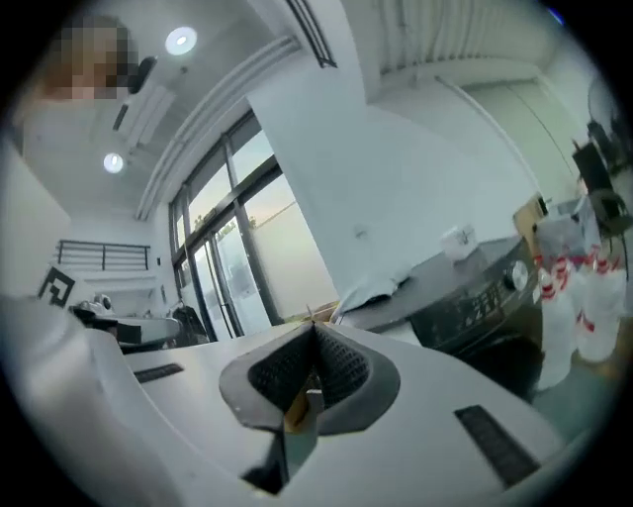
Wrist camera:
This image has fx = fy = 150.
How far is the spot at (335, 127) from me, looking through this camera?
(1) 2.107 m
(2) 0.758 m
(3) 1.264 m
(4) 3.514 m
3
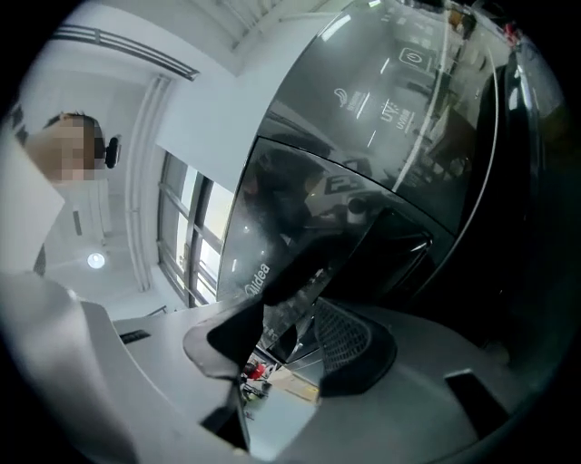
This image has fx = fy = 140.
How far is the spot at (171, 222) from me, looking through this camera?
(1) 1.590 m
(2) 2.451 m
2
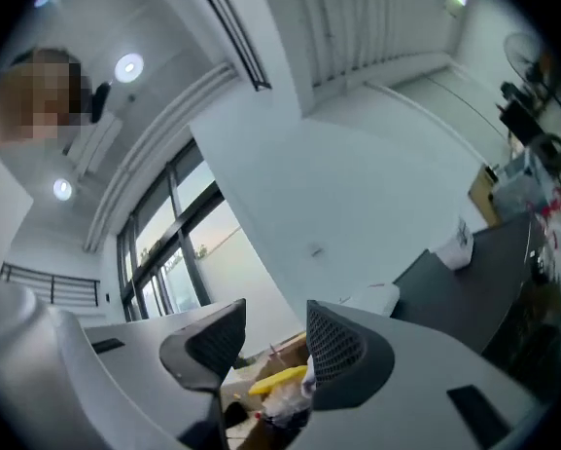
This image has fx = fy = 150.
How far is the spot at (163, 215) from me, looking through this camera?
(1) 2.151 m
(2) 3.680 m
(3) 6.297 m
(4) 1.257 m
1
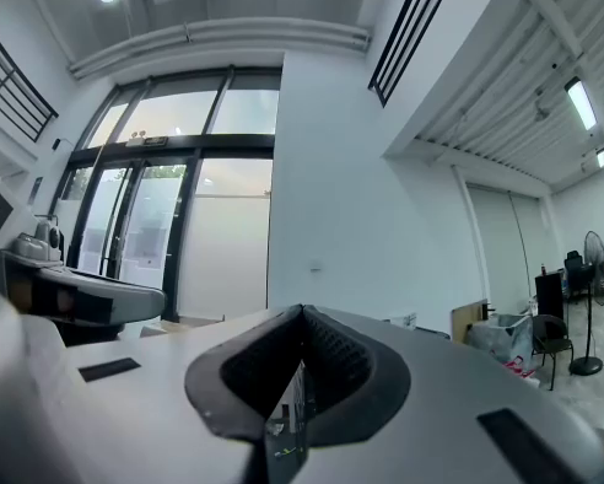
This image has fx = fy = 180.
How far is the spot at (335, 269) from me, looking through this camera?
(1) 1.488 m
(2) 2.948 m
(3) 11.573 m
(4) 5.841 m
1
